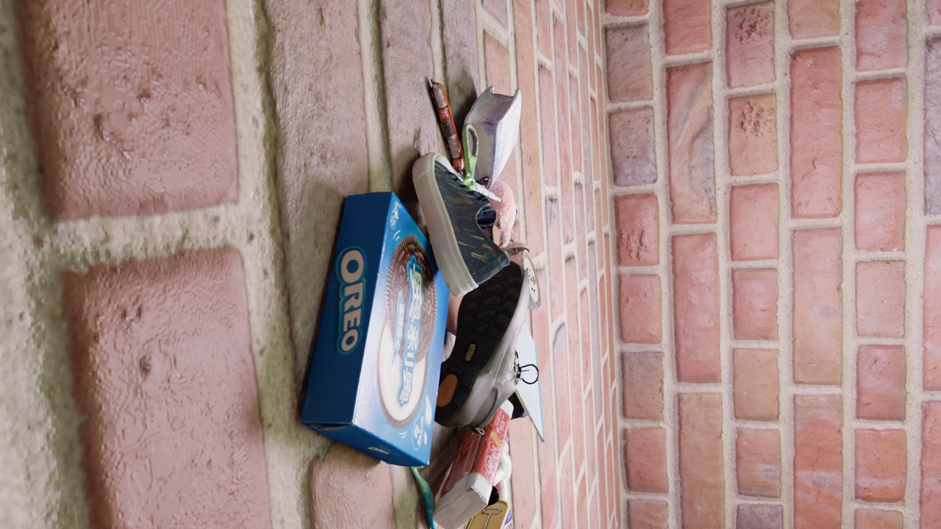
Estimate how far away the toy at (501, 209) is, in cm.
111.5
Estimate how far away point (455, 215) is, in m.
0.766
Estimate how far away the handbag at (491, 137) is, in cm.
107.8
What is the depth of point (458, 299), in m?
0.967
